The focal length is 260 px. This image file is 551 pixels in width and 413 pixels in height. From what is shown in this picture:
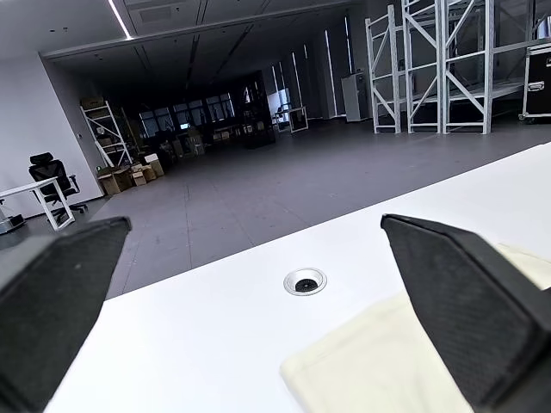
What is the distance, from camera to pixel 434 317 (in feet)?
0.227

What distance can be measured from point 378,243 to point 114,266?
1.380ft

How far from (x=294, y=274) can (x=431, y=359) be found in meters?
0.204

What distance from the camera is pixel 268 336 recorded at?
1.036 feet

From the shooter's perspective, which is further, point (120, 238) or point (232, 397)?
point (232, 397)

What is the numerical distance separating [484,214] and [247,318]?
0.428m

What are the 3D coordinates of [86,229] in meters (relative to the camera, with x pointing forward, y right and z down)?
(0.071, -0.051, 0.004)

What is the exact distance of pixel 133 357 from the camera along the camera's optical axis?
0.330 m

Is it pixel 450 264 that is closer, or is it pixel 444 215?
pixel 450 264

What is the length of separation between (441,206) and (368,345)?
0.347m

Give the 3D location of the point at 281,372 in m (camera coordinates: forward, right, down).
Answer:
(0.271, 0.008, 0.163)

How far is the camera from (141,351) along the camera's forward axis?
13.24 inches

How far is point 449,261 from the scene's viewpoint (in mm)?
62

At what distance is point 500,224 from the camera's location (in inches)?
16.16

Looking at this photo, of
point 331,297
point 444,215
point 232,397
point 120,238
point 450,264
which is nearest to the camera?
point 450,264

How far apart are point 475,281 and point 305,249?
0.412 meters

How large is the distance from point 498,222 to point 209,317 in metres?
0.469

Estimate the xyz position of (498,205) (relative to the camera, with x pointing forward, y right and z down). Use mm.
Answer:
(458, 396, -20)

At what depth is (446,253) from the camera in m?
0.063

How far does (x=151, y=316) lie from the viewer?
0.394 meters

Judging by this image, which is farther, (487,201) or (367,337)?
(487,201)

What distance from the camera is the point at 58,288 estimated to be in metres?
0.059

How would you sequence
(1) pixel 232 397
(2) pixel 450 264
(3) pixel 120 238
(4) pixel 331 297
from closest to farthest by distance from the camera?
1. (2) pixel 450 264
2. (3) pixel 120 238
3. (1) pixel 232 397
4. (4) pixel 331 297
